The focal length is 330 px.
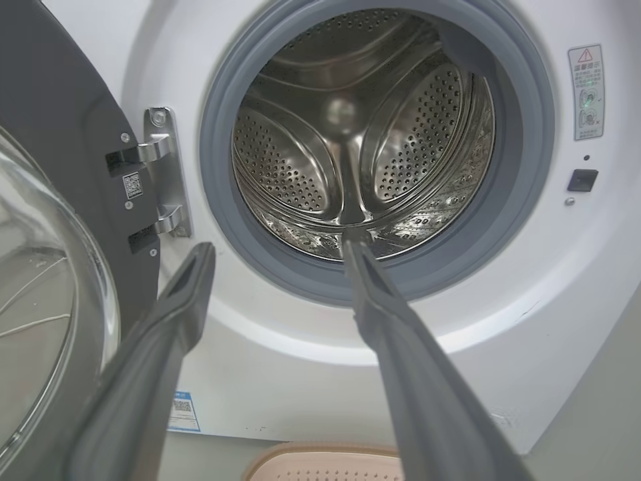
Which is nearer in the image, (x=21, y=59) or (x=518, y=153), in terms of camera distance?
(x=21, y=59)

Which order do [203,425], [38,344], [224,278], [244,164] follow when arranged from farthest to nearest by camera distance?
[244,164] > [203,425] > [224,278] > [38,344]

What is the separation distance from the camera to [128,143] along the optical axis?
0.258 meters

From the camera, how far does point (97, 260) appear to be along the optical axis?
172 millimetres

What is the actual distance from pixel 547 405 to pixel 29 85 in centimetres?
67.0

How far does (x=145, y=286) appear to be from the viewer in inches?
12.12

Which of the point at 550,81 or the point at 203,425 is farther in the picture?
the point at 203,425

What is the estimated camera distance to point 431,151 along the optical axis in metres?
0.717

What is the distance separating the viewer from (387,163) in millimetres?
724

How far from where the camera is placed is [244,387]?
18.79 inches

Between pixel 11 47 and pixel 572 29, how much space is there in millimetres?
404

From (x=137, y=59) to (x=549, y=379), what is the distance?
60.3 cm

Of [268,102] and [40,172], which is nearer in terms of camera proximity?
[40,172]

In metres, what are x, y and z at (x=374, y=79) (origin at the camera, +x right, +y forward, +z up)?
(0.103, 0.633, 0.308)

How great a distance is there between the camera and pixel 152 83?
288mm

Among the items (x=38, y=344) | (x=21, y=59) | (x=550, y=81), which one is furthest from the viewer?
(x=550, y=81)

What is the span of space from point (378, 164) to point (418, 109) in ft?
0.424

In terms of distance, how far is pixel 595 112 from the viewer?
0.307 m

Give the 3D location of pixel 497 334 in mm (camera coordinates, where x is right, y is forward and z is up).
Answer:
(208, 414, -111)

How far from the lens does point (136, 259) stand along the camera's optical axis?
0.292 meters

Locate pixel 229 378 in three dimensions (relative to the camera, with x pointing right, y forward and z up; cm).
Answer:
(-13.1, 46.6, -19.8)

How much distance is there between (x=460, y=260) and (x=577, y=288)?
0.410 feet

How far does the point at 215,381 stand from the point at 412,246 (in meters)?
0.341
